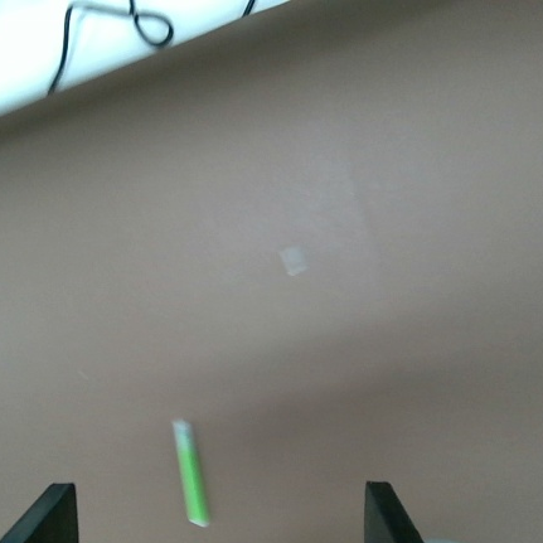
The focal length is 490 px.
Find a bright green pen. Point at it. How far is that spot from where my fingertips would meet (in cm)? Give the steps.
Where the fingertips would meet: at (222, 492), depth ≈ 16.4 cm
Bright green pen: at (183, 431), depth ≈ 60.5 cm
Ahead = object depth − fingertip depth = 60.5 − 16.4 = 44.1 cm
Right of the fingertips ≈ -7.7 cm
Down from the fingertips ≈ 9.1 cm
Total distance = √(ahead² + right² + down²) = √(44.1² + (-7.7)² + 9.1²) = 45.7 cm
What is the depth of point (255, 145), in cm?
55.6
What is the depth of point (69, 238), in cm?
59.7
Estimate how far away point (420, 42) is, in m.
0.521
